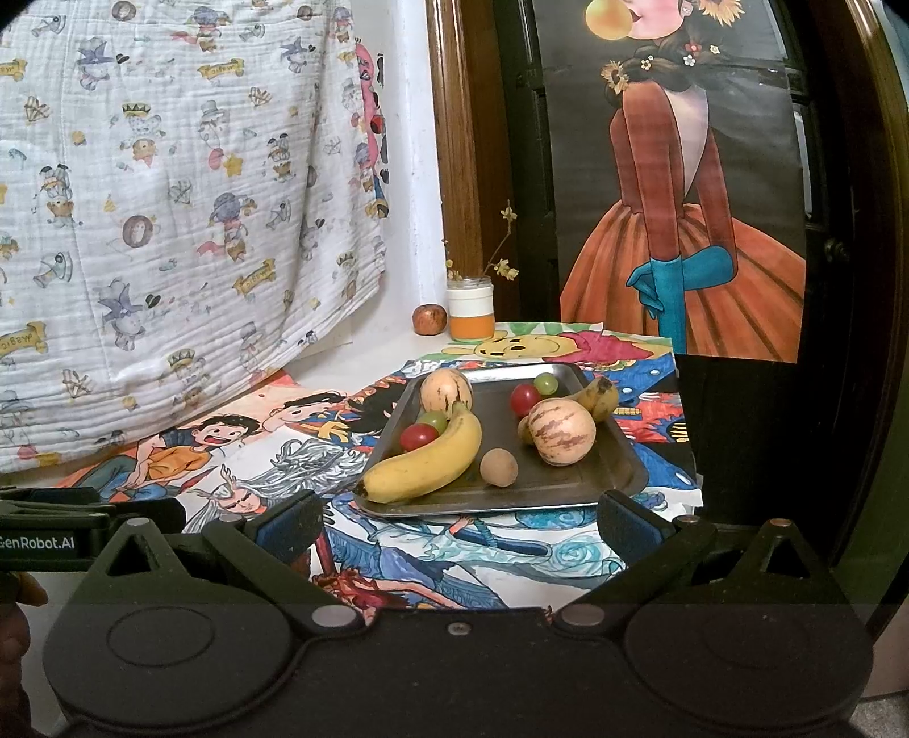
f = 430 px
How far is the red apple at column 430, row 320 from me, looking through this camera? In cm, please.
79.3
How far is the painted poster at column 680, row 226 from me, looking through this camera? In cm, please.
78.7
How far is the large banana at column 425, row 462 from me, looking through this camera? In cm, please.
28.7
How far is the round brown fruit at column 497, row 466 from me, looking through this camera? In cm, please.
29.5
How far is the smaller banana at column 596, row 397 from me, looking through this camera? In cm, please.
30.8
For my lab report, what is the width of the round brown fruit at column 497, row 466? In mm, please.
27
